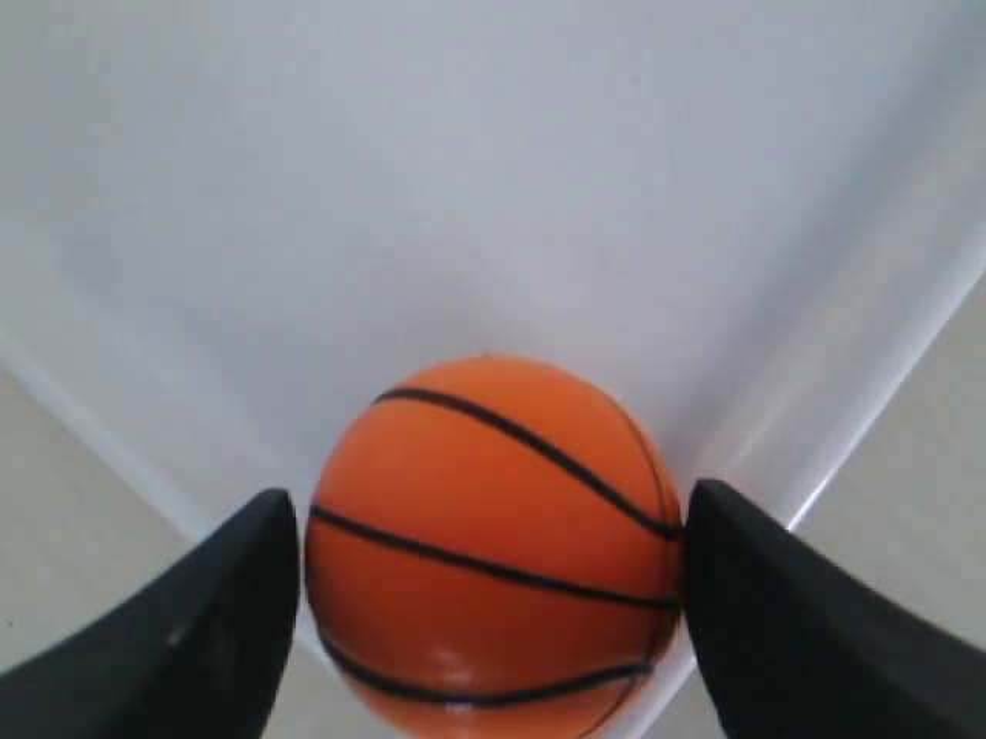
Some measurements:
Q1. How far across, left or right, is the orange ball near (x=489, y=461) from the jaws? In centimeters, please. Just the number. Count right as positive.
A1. -0.2

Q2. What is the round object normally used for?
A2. Playing or throwing

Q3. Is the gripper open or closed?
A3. The gripper is open, with its fingers apart on either side of the ball.

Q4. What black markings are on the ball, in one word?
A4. Lines

